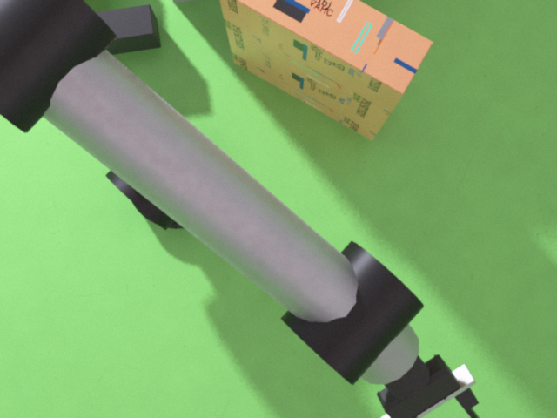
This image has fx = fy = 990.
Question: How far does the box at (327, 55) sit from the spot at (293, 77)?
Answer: 19 cm.

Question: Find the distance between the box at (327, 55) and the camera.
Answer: 88 cm.

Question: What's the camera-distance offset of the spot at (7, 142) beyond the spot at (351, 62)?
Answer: 30 cm.

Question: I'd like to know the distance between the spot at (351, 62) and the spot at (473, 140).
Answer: 35 cm.

